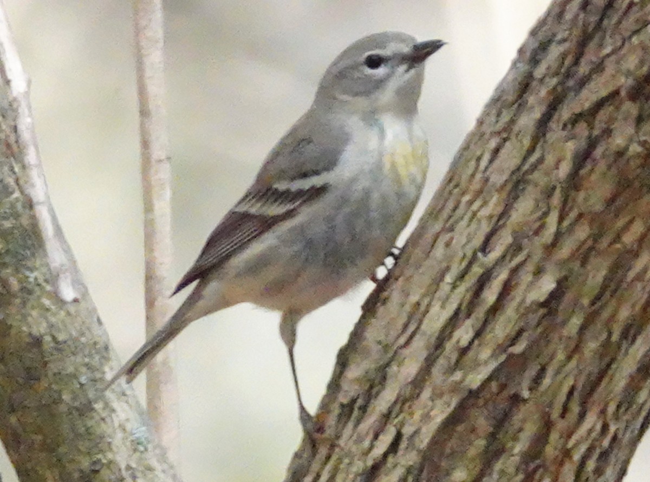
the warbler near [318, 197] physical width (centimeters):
4.1
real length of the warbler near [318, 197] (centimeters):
12.5
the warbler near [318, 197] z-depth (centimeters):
31.4
